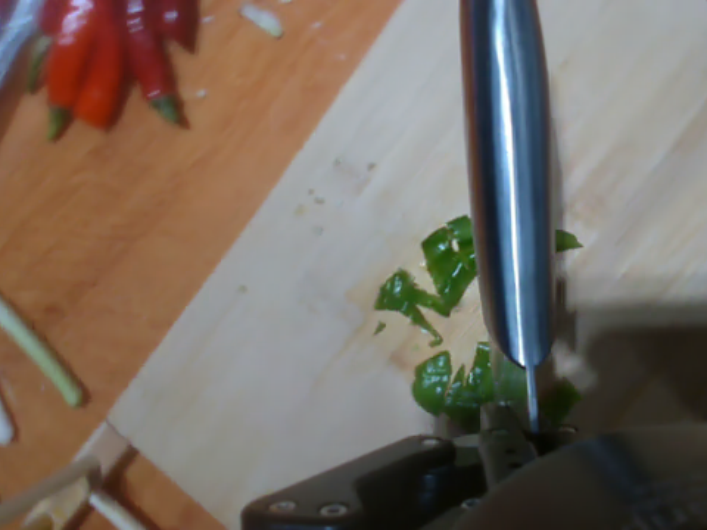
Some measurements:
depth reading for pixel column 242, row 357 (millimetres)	329
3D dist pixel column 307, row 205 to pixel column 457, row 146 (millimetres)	75
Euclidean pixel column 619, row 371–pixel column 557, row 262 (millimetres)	56
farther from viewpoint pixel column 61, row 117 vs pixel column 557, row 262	pixel column 61, row 117
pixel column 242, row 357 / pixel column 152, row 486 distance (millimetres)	96
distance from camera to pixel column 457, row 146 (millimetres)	299
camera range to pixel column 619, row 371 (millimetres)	290
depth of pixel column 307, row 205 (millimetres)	316
